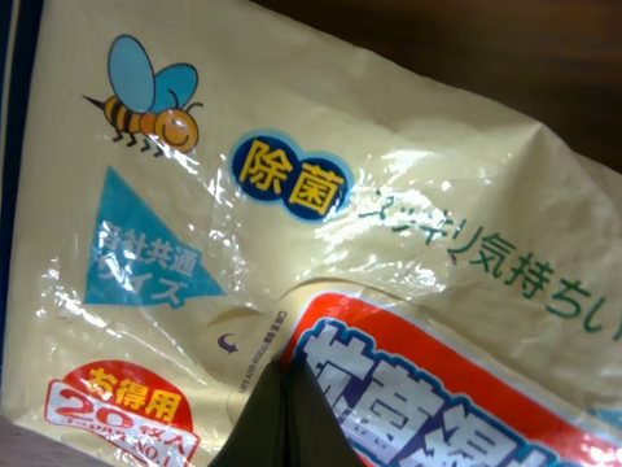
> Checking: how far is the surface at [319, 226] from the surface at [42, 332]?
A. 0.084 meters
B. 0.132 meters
A
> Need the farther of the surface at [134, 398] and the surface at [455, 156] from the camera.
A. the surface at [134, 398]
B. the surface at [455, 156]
A
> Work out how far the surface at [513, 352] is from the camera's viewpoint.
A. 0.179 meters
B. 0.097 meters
B
